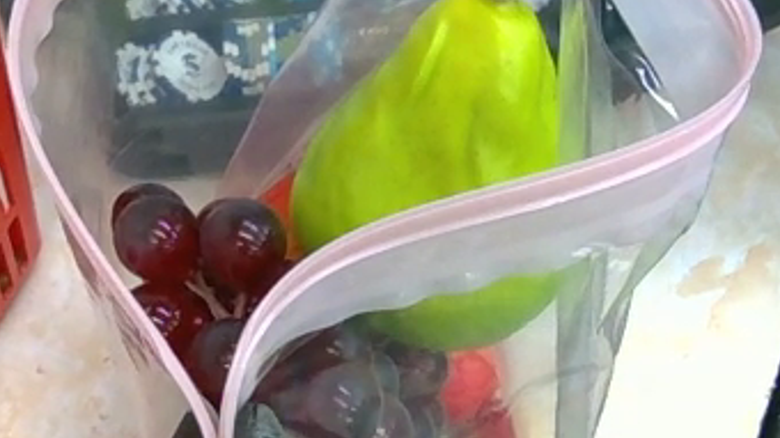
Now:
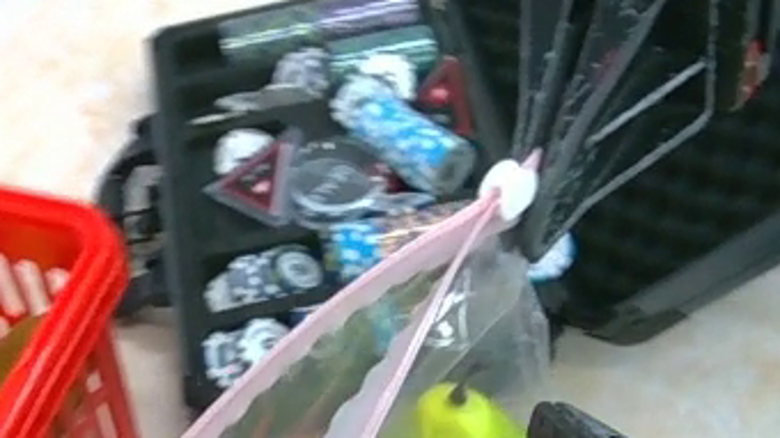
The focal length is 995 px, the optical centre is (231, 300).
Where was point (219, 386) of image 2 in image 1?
[127, 102]
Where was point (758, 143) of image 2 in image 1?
out of view
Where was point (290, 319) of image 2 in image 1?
[214, 33]
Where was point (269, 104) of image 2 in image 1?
out of view
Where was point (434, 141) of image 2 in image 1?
out of view
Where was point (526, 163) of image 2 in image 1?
out of view
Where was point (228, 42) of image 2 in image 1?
out of view
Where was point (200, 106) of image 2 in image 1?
out of view
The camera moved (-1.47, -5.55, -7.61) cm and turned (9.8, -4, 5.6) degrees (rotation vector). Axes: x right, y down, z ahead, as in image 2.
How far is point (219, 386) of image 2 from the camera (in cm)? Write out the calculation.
In image 1: (127, 102)
Lens distortion: small
Corrected for the turn = (127, 102) rotated by (-9.8, 4, -5.6) degrees = (188, 283)
Shift in y = 283 - 386 = -103 px
Pixels from centre = 283 - 300 = -17 px
Depth = (focal length * move down - pixels from centre * move ahead) / shift = (995 * (-5.55) - (-17) * (-7.61)) / (-103) = (-5522.25 - 129.37) / (-103) = -5651.62 / (-103) = 54.9 cm
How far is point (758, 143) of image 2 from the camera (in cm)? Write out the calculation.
In image 1: out of view, so can't triangulate
Depth ≈ 50.4 cm
